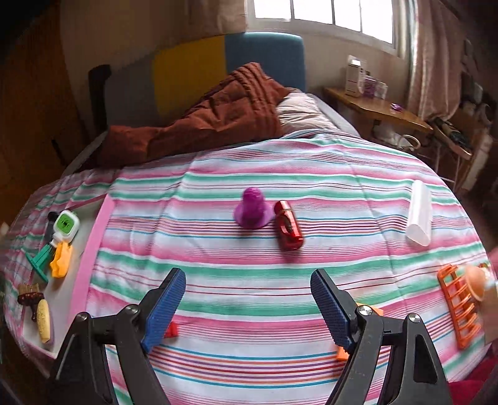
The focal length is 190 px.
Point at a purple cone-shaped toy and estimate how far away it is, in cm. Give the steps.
Position in the image: (253, 212)
Endpoints: (242, 195), (261, 227)
Apparent size = √((261 − 242)² + (227 − 195)²) = 37 px
True size ≈ 5.1 cm
Depth = focal length × true size ÷ apparent size = 190 × 5.1 ÷ 37 = 26.2 cm
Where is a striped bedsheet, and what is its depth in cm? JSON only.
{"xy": [255, 340], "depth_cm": 16.1}
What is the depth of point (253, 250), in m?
0.237
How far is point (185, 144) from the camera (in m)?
0.393
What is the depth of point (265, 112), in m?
0.424
